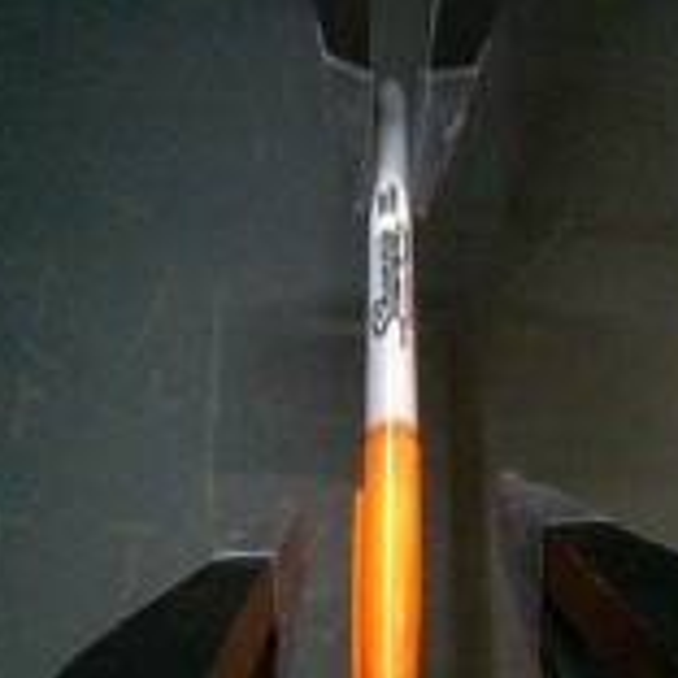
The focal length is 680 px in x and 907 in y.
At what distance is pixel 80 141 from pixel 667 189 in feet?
0.881

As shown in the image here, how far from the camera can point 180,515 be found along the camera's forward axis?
256mm

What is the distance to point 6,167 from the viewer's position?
1.044 ft

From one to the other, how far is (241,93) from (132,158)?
0.181 feet

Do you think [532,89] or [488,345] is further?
[532,89]

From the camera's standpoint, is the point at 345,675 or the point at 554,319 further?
the point at 554,319

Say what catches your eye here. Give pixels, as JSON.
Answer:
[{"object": "barrel", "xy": [388, 284]}, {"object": "cap", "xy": [388, 597]}]

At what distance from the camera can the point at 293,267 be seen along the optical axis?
295 mm

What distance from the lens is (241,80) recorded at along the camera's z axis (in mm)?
334

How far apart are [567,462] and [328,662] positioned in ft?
0.356

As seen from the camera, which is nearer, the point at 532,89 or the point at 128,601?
the point at 128,601

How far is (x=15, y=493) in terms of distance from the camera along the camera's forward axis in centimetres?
26.1

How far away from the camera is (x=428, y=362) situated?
27.7 centimetres

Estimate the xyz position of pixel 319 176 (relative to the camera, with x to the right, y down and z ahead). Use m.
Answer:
(-0.008, -0.054, 0.313)

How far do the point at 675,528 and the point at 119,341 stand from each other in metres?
0.227

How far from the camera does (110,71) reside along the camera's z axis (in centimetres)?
33.8

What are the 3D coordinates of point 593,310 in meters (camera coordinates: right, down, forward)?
(0.108, -0.009, 0.284)

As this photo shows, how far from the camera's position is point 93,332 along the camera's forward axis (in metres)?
0.286
